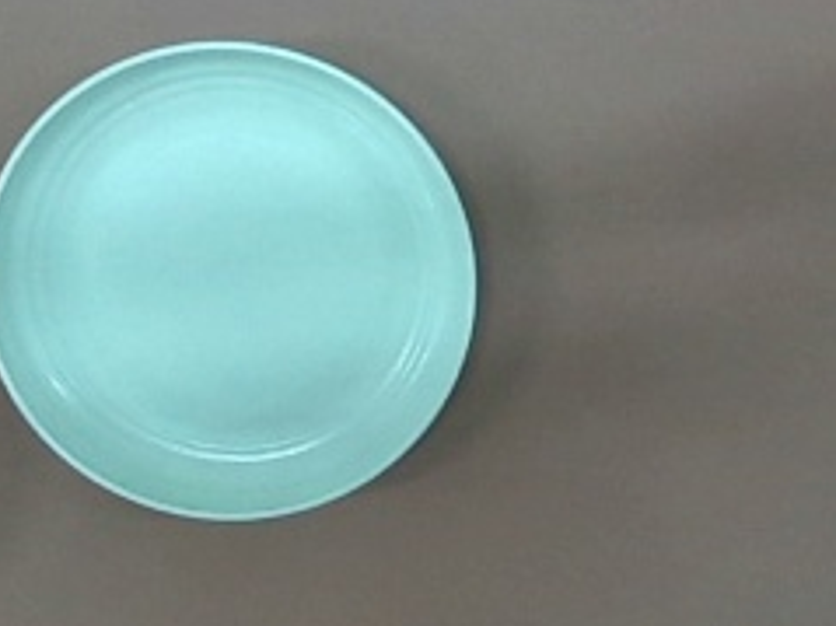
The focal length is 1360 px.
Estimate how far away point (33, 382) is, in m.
0.55
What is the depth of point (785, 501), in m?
0.58
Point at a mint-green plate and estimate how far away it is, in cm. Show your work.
Position in the image: (229, 285)
Opposite edges: (227, 43), (227, 519)
Size in pixels = 519 - 43 = 476 px
Actual size ≈ 19.6 cm
Distance from the camera = focal length · actual size / size in pixels = 1360 · 19.6 / 476 = 56.0 cm
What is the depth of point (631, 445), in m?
0.58
